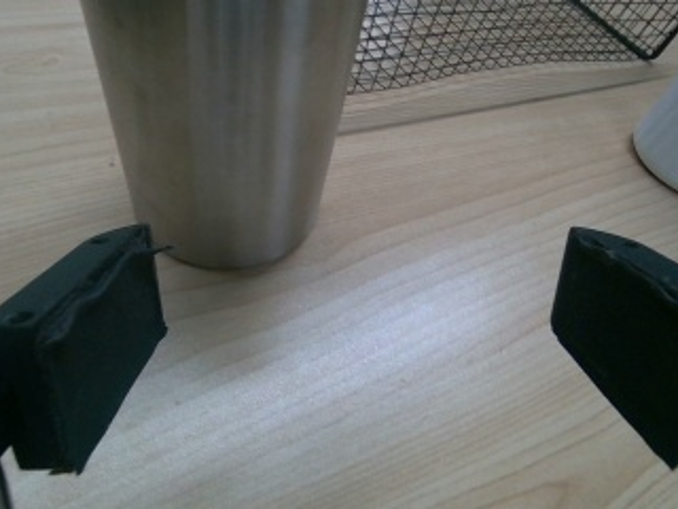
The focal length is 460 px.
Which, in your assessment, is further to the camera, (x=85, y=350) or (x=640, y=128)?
(x=640, y=128)

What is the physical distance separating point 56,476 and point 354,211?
0.537 ft

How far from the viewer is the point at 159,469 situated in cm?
15.3

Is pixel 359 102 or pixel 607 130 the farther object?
pixel 607 130

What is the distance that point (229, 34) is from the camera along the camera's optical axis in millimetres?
119

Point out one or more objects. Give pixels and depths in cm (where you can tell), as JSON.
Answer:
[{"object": "black wire basket", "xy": [518, 32]}, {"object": "tumbler", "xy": [223, 117], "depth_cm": 13.9}]

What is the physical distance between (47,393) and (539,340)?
19.9cm

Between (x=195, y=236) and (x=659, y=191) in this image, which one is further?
(x=659, y=191)

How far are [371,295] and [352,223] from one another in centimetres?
4.1

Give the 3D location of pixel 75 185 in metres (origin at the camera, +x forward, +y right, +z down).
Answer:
(0.213, -0.124, -0.032)

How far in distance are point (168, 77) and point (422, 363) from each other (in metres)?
0.143

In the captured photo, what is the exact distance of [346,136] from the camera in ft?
0.875

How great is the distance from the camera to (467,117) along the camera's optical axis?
0.980 feet

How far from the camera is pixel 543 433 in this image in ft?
0.609

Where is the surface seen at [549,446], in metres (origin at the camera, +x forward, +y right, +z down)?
(0.183, 0.084, 0.076)

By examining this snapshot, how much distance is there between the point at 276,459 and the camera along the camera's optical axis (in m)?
0.162

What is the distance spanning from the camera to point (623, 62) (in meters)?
0.383

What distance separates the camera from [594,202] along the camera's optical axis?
27.3cm
